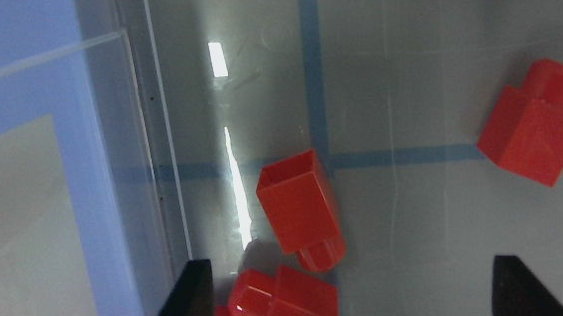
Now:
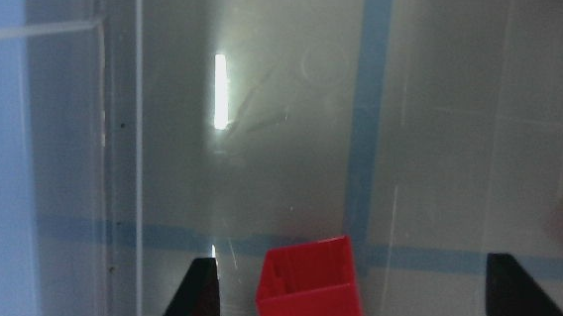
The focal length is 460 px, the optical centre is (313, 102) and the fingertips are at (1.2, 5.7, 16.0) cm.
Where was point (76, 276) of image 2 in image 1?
[140, 205]
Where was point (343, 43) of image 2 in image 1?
[287, 19]
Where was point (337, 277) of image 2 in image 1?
[305, 170]
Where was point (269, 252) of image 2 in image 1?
[263, 167]
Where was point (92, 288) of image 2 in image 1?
[151, 213]
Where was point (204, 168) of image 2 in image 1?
[211, 119]
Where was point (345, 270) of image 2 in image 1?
[311, 167]
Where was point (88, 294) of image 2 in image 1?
[149, 217]
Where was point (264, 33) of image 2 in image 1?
[233, 21]
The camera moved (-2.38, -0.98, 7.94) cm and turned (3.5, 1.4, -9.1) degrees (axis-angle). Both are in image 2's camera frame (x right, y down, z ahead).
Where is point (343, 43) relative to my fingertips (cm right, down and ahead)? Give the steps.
In image 1: (287, 19)
Lens distortion: small
Corrected for the turn = (287, 19) rotated by (-3.5, -1.4, 9.1) degrees = (287, 44)
Disparity in x = 287 - 343 = -56 px
Pixels from centre = 287 - 313 = -26 px
Depth = (focal length * move right - pixels from centre * move ahead) / disparity = (460 * (-2.38) - (-26) * 7.94) / (-56) = (-1094.8 - (-206.44)) / (-56) = -888.36 / (-56) = 15.9 cm
Right of the camera = (x - centre x) * depth / focal length = (343 - 313) * 15.9 / 460 = 1.0 cm
Down from the camera = (y - centre y) * depth / focal length = (43 - 102) * 15.9 / 460 = -2.0 cm
From the fingertips = (right, down, depth) - fingertips = (1.0, -2.0, 15.9) - (1.2, 5.7, 16.0) = (-0.2, -7.7, -0.1) cm
Between the fingers? no
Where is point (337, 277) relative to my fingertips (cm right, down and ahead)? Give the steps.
In image 1: (305, 170)
Lens distortion: small
Corrected for the turn = (305, 170) rotated by (-3.5, -1.4, 9.1) degrees = (281, 196)
Disparity in y = 196 - 277 = -81 px
Pixels from centre = 196 - 102 = 94 px
Depth = (focal length * move down - pixels from centre * move ahead) / disparity = (460 * (-0.98) - 94 * 7.94) / (-81) = (-450.8 - 746.36) / (-81) = -1197.16 / (-81) = 14.8 cm
Right of the camera = (x - centre x) * depth / focal length = (337 - 313) * 14.8 / 460 = 0.8 cm
Down from the camera = (y - centre y) * depth / focal length = (277 - 102) * 14.8 / 460 = 5.6 cm
From the fingertips = (right, down, depth) - fingertips = (0.8, 5.6, 14.8) - (1.2, 5.7, 16.0) = (-0.4, -0.1, -1.2) cm
Between the fingers? yes
